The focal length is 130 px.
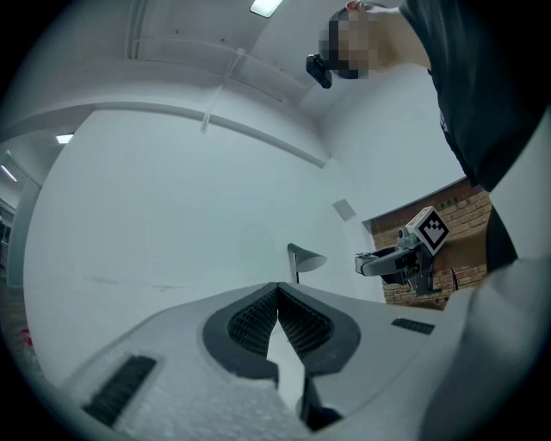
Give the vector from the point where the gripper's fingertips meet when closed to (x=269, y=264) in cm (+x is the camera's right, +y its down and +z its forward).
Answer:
(-4.3, 18.0, 54.8)

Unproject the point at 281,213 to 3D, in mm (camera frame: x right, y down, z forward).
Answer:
(33, -45, 816)

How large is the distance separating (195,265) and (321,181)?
122.2 cm

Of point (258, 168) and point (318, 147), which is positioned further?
point (318, 147)

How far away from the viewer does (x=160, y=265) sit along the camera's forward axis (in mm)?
406

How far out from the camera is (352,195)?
3.733 ft

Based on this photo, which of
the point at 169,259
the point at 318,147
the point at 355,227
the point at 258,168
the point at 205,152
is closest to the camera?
the point at 169,259

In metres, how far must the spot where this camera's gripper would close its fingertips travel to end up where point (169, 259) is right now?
0.560

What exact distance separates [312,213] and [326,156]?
2.771 ft

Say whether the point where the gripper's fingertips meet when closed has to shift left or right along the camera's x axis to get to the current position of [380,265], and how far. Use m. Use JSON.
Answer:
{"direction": "right", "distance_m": 0.181}

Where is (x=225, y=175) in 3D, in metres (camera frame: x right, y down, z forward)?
(-0.294, -0.262, 0.703)

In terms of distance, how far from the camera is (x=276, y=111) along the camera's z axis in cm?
122.2

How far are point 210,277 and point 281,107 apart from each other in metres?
1.898

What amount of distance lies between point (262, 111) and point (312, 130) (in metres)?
0.758

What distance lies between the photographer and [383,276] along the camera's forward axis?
0.232 m

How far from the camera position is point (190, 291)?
0.435 m

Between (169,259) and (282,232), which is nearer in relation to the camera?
(169,259)

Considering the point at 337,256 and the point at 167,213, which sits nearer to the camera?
the point at 167,213

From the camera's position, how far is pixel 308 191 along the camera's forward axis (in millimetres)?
1042

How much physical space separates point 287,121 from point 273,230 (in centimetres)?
126.9

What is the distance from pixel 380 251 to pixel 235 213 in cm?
62.3

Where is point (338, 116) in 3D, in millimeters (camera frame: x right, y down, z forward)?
(814, -1343, 1319)

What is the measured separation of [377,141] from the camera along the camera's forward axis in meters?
0.945

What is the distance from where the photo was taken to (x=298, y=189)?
38.64 inches

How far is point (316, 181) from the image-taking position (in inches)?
45.94

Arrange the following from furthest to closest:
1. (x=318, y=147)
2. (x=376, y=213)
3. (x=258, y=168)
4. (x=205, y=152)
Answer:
1. (x=318, y=147)
2. (x=376, y=213)
3. (x=258, y=168)
4. (x=205, y=152)

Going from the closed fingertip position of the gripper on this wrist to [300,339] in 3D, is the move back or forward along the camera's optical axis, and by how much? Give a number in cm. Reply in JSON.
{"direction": "back", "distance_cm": 3.4}
